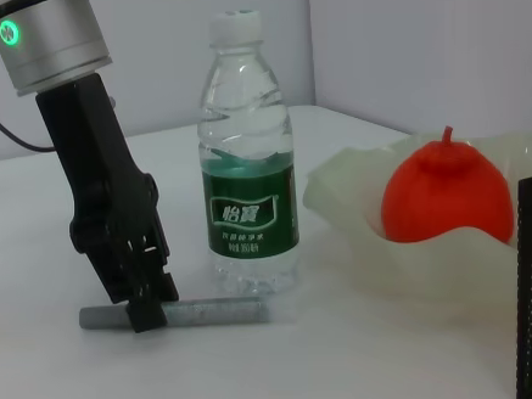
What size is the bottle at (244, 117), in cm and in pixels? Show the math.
Real span ≈ 17.8 cm
Opposite edges: (238, 11), (255, 293)
Span in pixels = √((255 - 238)² + (293 - 11)²) = 283 px
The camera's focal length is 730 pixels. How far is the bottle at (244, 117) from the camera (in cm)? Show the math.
Distance = focal length · real span / span in pixels = 730 · 17.8 / 283 = 45.9 cm
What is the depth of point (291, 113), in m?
0.955
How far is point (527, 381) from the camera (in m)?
0.334
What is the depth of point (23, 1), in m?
0.377
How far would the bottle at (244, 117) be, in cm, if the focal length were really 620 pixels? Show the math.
Distance = focal length · real span / span in pixels = 620 · 17.8 / 283 = 39.0 cm
